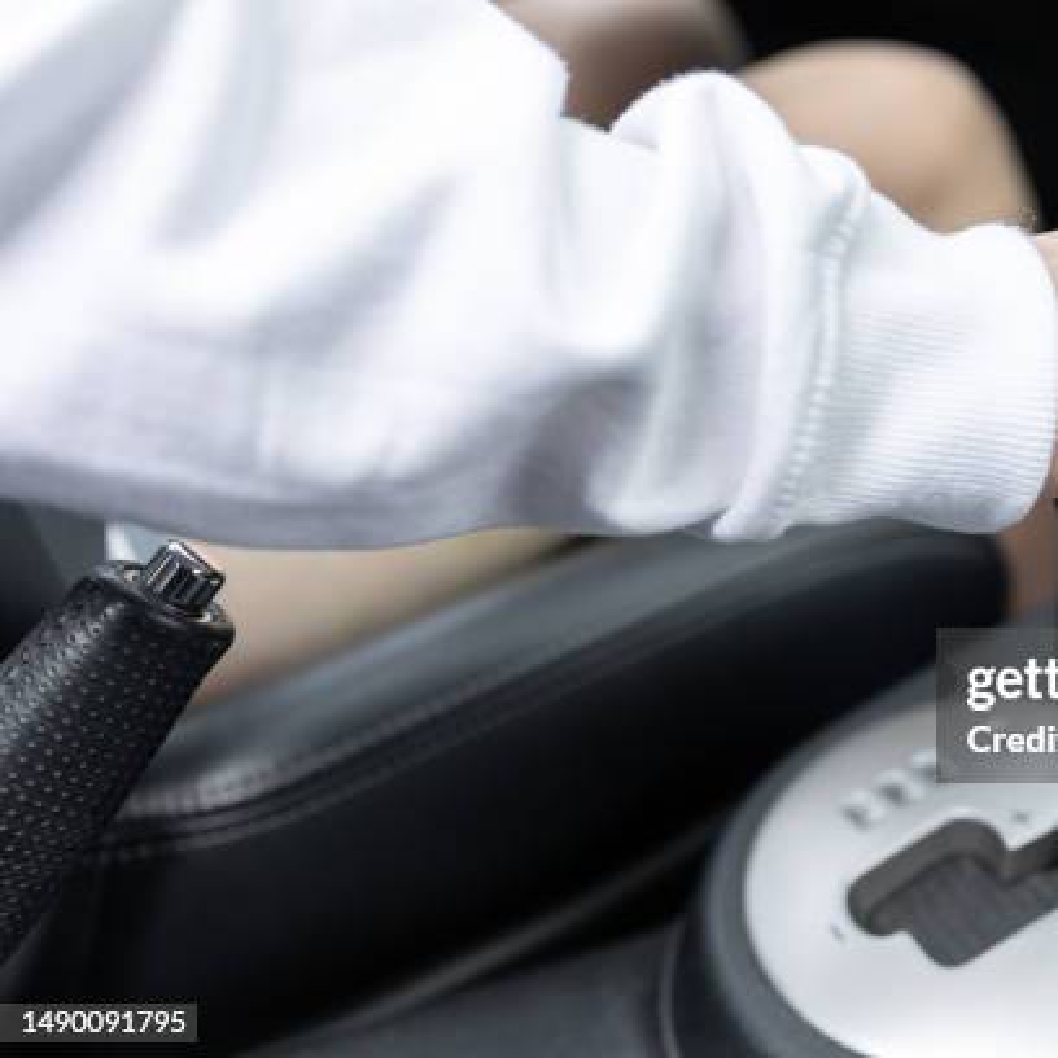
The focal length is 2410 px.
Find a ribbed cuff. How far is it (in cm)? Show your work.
Position in the image: (932, 382)
Endpoints: (890, 517), (981, 226)
Apparent span = sqrt((981 - 890)^2 + (517 - 226)^2) = 305 px
Actual span ≈ 8.2 cm
Depth = focal length * actual span / apparent span = 2410 * 8.2 / 305 = 64.8 cm
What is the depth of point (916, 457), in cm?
64.8
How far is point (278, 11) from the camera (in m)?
0.629
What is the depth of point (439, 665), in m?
0.807
